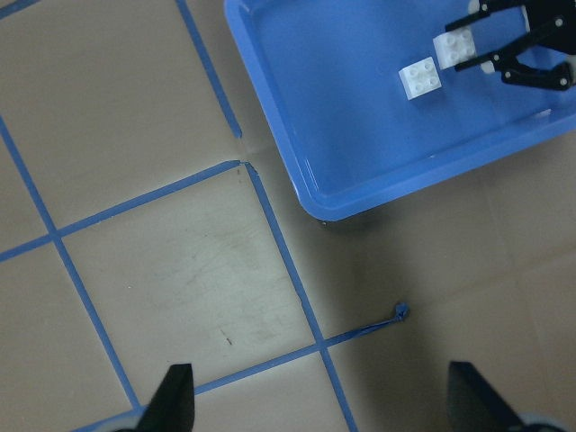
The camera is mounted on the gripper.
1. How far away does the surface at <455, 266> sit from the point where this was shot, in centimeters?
roughly 48.9 cm
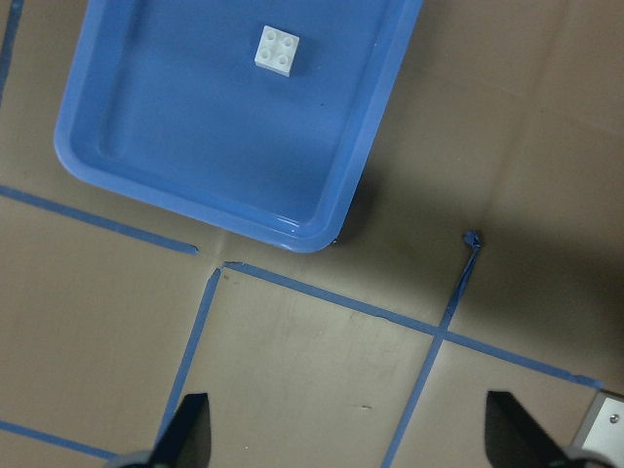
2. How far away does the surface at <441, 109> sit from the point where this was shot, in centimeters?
roughly 43.9 cm
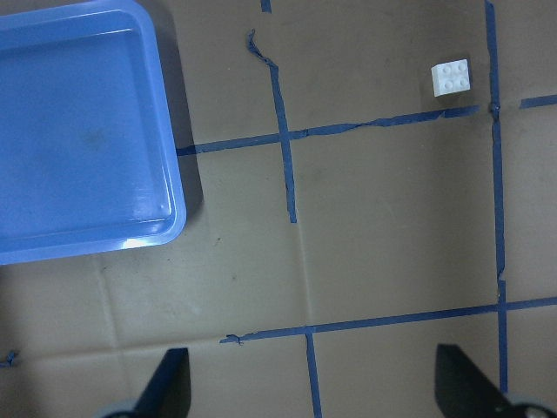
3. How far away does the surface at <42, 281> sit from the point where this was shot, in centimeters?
roughly 50.1 cm
